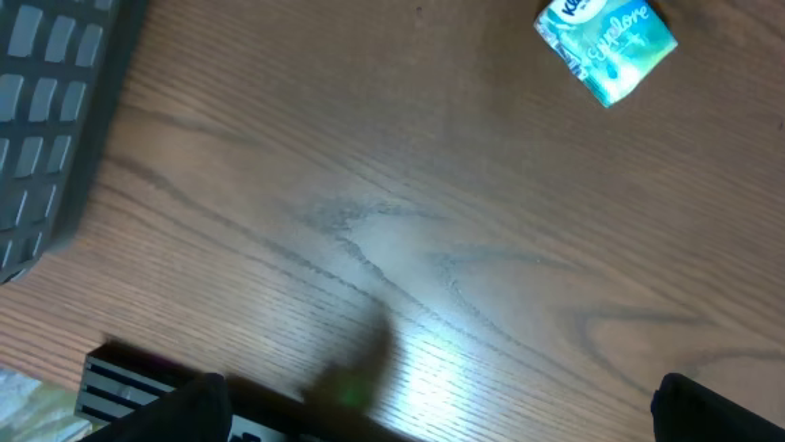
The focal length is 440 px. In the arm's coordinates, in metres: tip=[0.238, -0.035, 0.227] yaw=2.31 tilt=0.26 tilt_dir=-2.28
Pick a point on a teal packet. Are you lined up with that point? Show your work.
Teal packet: pixel (610, 38)
Spot straight below the gripper: (445, 226)
Offset right in the image ≈ 0.100 m
Offset up in the image ≈ 0.125 m
Image right, in the arm's axes = (cos(yaw), sin(yaw)) = (cos(2.31), sin(2.31)) = (-0.674, 0.739)
Image up, in the arm's axes = (-sin(yaw), cos(yaw)) = (-0.739, -0.674)
Move = offset right × image right + offset up × image up = 0.100 × (-0.674, 0.739) + 0.125 × (-0.739, -0.674) = (-0.160, -0.010) m
New position = tip + move = (0.238, -0.035) + (-0.160, -0.010) = (0.078, -0.045) m
Length of the move = √((-0.160)² + (-0.010)²) = 0.160 m
Lined up (within 0.02 m)? 0.160 ≥ 0.02, so no
